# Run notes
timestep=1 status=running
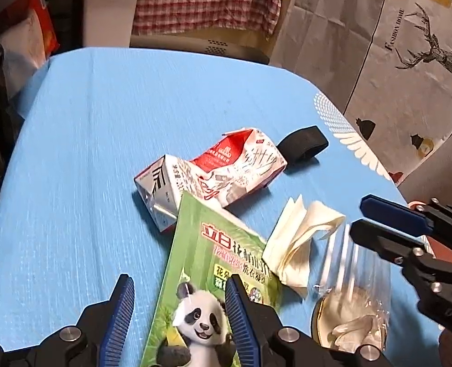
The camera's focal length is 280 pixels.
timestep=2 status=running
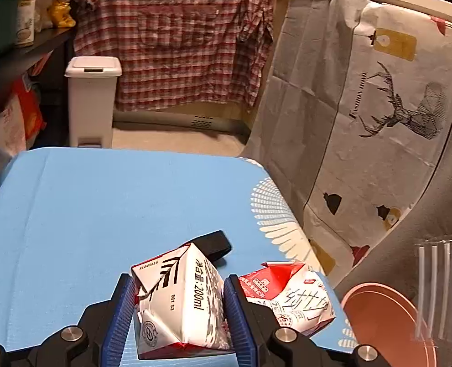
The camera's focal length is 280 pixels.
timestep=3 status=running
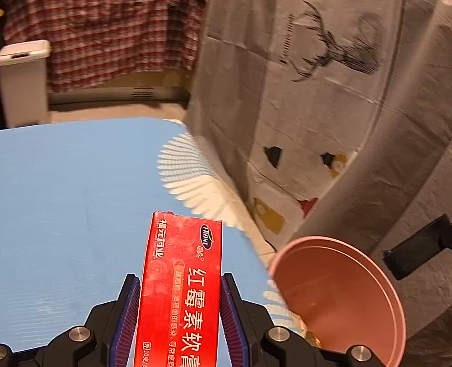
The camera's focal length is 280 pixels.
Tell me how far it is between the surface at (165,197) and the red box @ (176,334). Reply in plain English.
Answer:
Roughly 26.9cm in a straight line.
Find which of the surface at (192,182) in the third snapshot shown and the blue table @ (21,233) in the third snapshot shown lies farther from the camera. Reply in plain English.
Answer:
I think the surface at (192,182) in the third snapshot shown.
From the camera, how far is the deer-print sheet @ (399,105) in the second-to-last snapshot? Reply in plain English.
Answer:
Looks like 52.1cm.
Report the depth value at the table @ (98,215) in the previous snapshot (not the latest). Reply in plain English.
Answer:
It's roughly 33.9cm from the lens.
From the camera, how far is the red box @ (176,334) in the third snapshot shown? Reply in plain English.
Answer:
It's roughly 9.1cm from the lens.
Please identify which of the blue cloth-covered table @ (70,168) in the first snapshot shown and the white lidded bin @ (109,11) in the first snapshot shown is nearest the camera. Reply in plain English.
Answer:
The blue cloth-covered table is in front.
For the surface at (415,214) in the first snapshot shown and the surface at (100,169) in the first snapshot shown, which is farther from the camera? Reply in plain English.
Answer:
Farther: the surface at (100,169) in the first snapshot shown
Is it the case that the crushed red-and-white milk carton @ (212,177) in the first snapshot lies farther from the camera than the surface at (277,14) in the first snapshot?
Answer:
Nope
